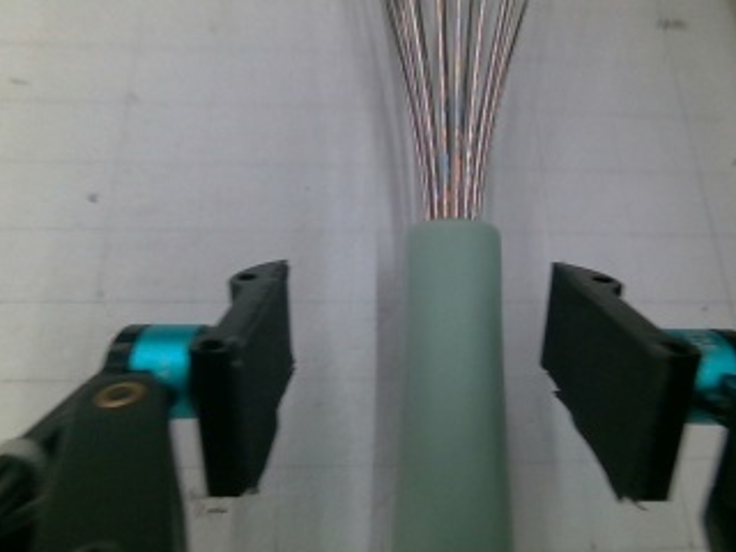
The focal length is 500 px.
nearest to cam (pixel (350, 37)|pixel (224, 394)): Pixel (224, 394).
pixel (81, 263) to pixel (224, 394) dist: 8.1 centimeters.
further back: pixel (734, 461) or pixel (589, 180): Pixel (589, 180).
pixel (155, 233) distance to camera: 13.2 centimeters.
